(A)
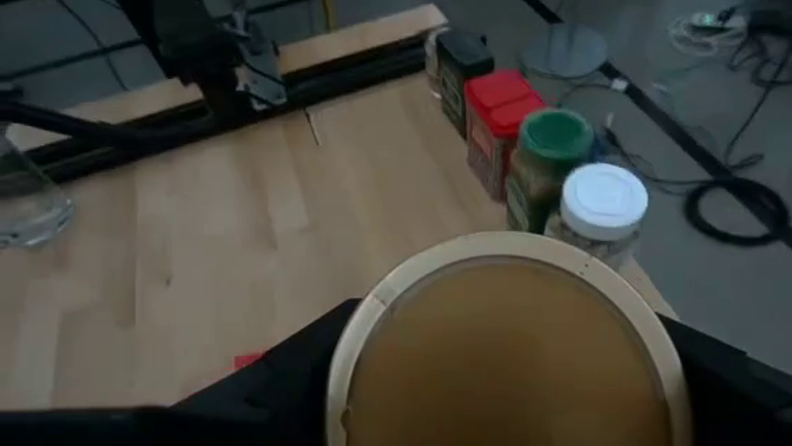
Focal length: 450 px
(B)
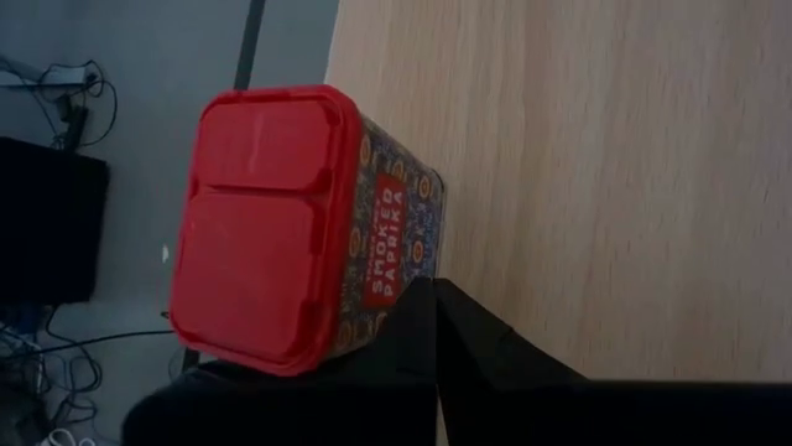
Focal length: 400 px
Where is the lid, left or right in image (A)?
Right.
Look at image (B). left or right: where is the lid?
Left.
